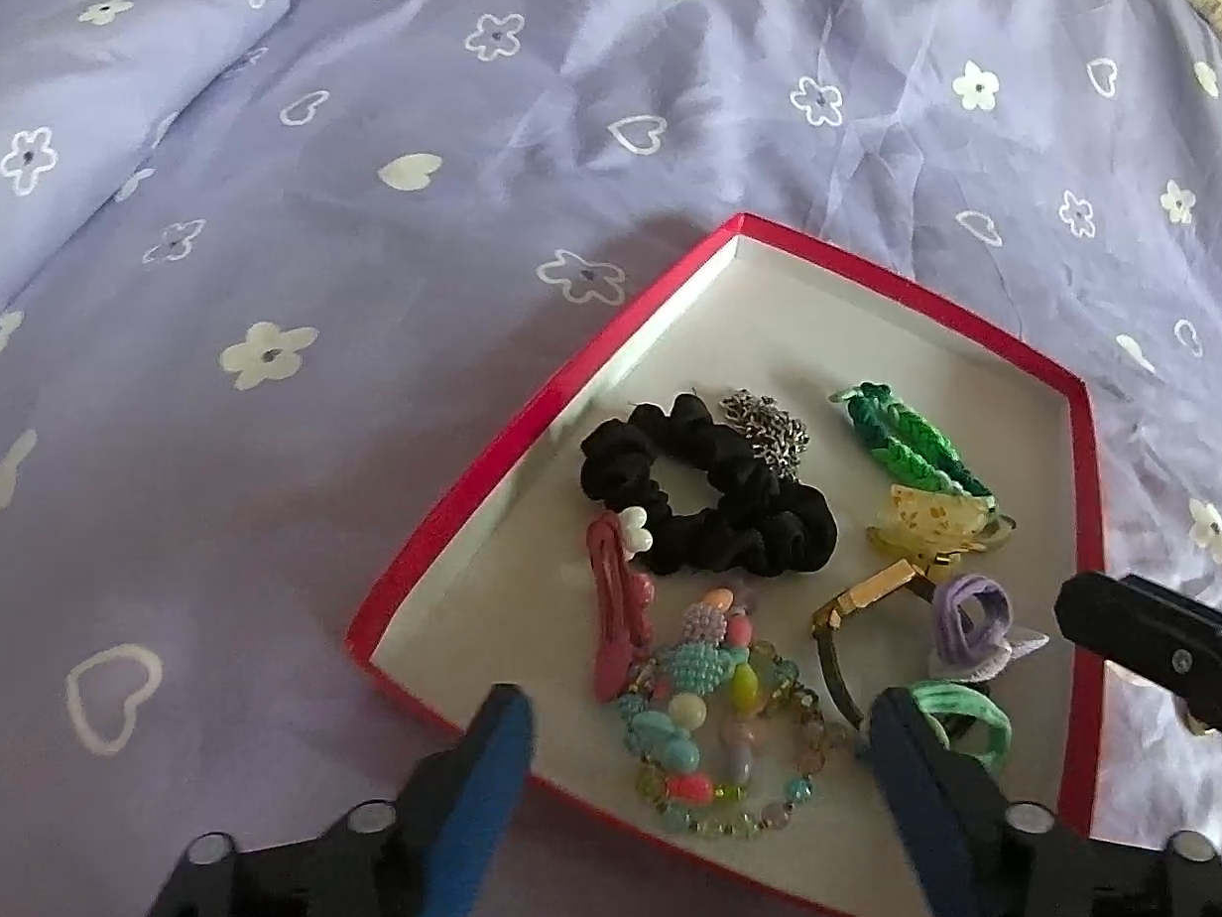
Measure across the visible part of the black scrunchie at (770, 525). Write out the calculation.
Physical size ≈ 7.4 cm
Edge pixels: (599, 425), (785, 570)
Size in the image = sqrt((785 - 599)^2 + (570 - 425)^2) = 236 px
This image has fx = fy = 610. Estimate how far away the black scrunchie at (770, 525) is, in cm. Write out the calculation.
Distance = focal length * physical size / size in the image = 610 * 7.4 / 236 = 19.1 cm
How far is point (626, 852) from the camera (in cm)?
13.8
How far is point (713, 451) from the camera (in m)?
0.20
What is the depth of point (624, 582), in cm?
17.3
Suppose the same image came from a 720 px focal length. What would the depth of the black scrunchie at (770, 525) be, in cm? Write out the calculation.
Distance = focal length * physical size / size in the image = 720 * 7.4 / 236 = 22.6 cm
